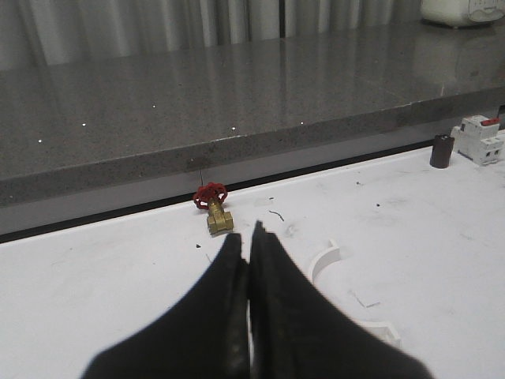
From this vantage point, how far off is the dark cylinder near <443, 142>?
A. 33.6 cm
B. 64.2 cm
B
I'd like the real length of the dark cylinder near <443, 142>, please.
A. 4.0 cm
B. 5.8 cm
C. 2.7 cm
B
